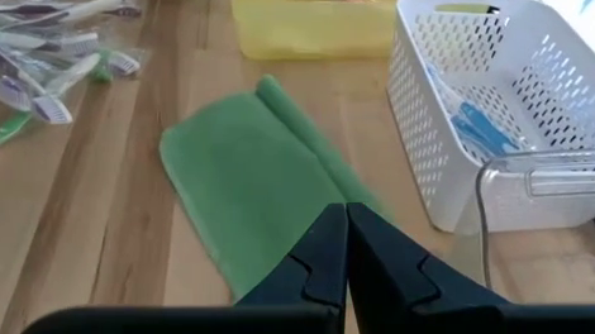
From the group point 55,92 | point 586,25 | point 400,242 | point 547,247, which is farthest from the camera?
point 586,25

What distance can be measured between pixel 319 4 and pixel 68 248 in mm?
274

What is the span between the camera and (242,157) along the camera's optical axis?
31.5 centimetres

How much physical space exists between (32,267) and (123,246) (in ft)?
0.174

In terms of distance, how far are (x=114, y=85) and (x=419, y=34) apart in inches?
10.91

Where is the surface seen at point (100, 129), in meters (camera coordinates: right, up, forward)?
(-0.158, 0.030, 0.332)

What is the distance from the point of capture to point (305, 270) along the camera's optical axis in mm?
68

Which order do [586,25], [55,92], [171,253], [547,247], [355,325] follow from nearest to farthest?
[355,325] < [171,253] < [547,247] < [55,92] < [586,25]

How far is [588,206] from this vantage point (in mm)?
269

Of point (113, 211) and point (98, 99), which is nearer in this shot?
point (113, 211)

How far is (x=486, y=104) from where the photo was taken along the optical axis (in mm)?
381

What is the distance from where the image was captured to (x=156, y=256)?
0.886ft

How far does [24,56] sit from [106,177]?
13.9 cm

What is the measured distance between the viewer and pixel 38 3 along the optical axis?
40.3 cm

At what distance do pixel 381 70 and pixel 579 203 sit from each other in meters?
0.213

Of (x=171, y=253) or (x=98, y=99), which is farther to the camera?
(x=98, y=99)

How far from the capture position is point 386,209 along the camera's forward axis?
30.4 centimetres

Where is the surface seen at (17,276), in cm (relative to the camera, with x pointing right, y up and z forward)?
(-17.0, -6.6, 25.6)

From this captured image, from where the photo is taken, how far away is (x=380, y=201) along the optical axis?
0.992ft

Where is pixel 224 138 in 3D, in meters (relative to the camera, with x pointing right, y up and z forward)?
(-0.057, 0.023, 0.327)

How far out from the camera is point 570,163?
0.215 m

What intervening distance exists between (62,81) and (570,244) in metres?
0.416

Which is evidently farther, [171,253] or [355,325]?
[171,253]
